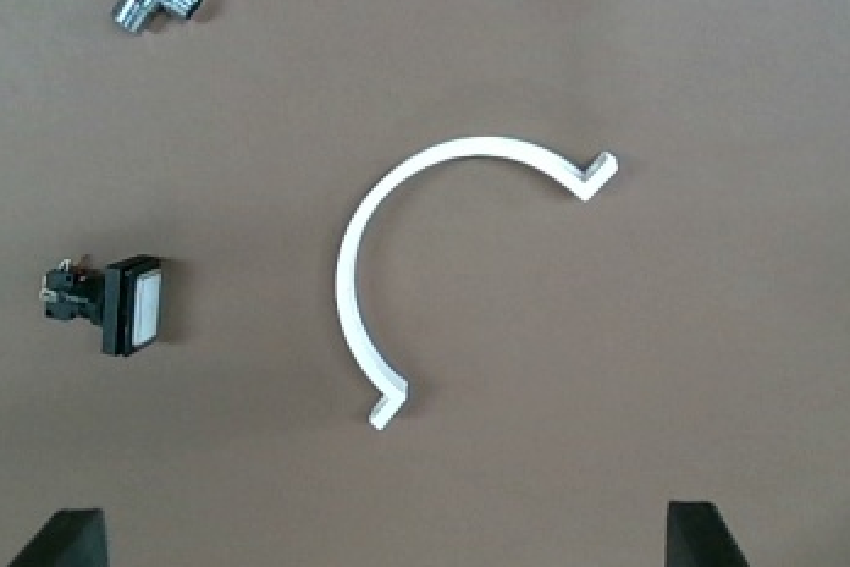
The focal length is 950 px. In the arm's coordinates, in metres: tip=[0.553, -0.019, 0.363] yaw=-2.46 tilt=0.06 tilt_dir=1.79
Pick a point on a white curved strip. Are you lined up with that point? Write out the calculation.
White curved strip: at (582, 182)
Going straight down, the gripper lands at: (452, 182)
Gap right in the image ~ 0.070 m
Gap up in the image ~ 0.002 m
Image right, in the arm's axes = (cos(yaw), sin(yaw)) = (cos(-2.46), sin(-2.46)) = (-0.777, -0.630)
Image up, in the arm's axes = (-sin(yaw), cos(yaw)) = (0.630, -0.777)
Move = gap right * image right + gap up * image up = 0.070 * (-0.777, -0.630) + 0.002 * (0.630, -0.777) = (-0.053, -0.046) m
New position = tip + move = (0.553, -0.019) + (-0.053, -0.046) = (0.500, -0.065) m
Distance to move = sqrt((-0.053)**2 + (-0.046)**2) = 0.070 m
Lined up (within 0.02 m)? 0.070 >= 0.02, so no
